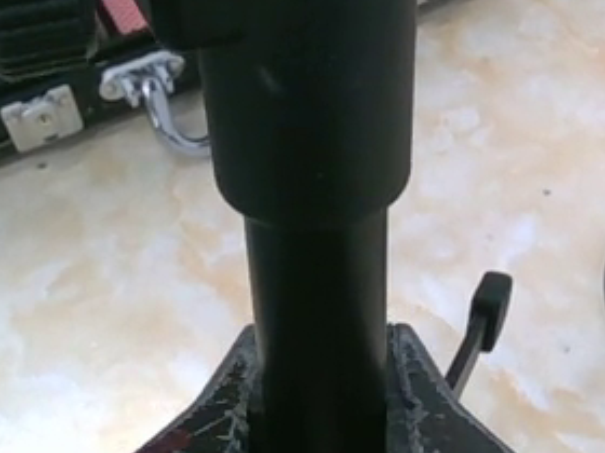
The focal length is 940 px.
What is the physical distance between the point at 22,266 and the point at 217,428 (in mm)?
289

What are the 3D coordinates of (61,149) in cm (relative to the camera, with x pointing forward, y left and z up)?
(40.8, 10.3, 3.3)

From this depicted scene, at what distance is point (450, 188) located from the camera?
38.3 cm

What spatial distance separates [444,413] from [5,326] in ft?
0.93

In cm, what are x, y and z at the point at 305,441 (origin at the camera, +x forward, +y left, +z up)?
(10.8, -0.1, -2.5)

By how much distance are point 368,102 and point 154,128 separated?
0.34 metres

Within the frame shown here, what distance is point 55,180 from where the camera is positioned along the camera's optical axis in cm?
39.9

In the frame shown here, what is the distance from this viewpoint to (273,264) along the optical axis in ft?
0.32

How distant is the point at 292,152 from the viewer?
87mm

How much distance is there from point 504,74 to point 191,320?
0.596 ft

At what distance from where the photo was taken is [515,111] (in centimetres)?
40.6

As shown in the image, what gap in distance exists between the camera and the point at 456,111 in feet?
1.34

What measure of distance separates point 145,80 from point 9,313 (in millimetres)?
107

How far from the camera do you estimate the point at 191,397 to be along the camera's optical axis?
335mm

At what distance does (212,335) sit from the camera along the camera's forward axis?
1.148 feet

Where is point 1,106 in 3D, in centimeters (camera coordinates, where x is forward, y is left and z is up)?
(37.3, 11.7, 4.7)

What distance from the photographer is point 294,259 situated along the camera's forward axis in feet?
0.31

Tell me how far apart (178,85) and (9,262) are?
10.3 centimetres
